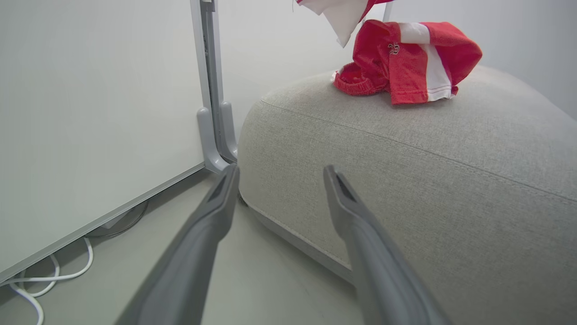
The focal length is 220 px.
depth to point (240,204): 61.2 centimeters.
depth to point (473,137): 24.6 centimeters.
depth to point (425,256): 26.0 centimeters.
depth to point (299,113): 33.9 centimeters.
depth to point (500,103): 31.4 centimeters.
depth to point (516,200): 20.5 centimeters.
